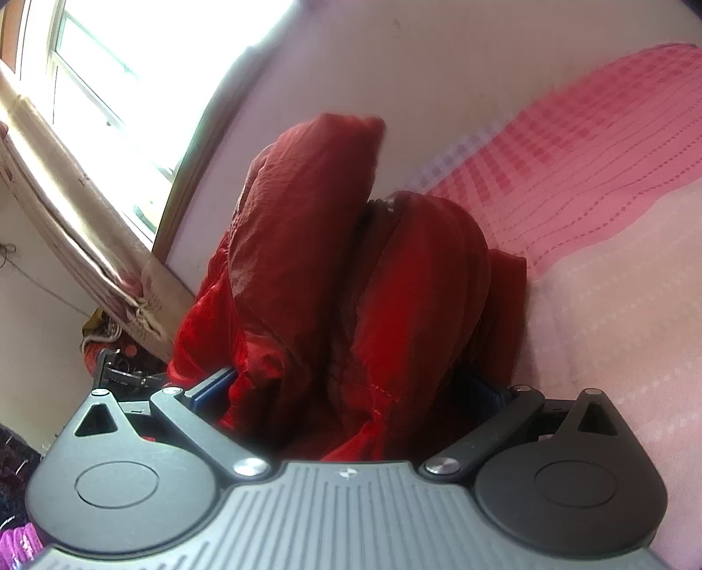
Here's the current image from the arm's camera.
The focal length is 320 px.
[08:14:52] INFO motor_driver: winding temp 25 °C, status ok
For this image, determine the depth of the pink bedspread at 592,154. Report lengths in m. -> 0.197
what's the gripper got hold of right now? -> it looks like it's holding a bunched-up red piece of fabric, maybe a garment.
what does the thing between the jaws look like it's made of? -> it seems to be a smooth, slightly shiny woven cloth, possibly nylon or polyester.
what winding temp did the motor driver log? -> 25 °c
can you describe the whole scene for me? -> a grey gripper is in front with a crumpled red item between its fingers, and a pink and cream patterned cover spreads out on the right. the view is tilted, with a bright window and a light curtain on the left against a pale wall. a few darker, cluttered things sit near the left edge.
